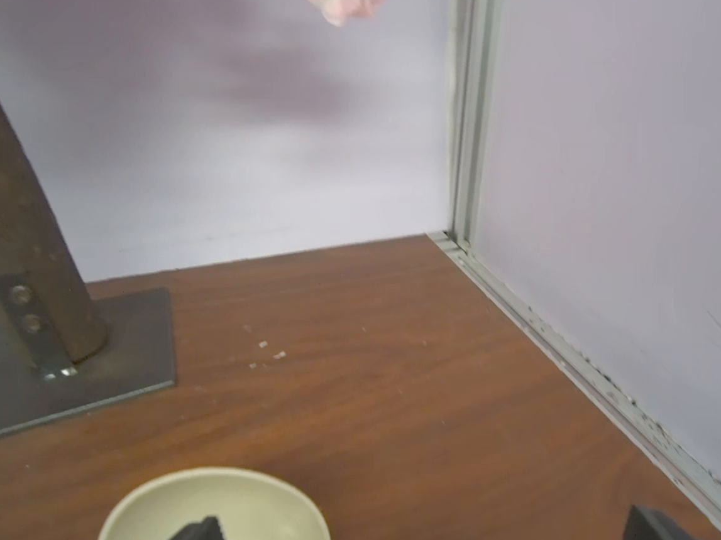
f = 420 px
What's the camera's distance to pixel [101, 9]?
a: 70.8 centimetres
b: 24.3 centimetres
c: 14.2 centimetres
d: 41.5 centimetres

d

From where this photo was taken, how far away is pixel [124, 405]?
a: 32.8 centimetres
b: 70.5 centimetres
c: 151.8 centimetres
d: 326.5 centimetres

a

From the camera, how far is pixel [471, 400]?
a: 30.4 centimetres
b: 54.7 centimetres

a

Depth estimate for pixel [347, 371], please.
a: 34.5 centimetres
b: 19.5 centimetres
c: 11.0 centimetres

a

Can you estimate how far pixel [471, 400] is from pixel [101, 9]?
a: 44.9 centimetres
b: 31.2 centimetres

a

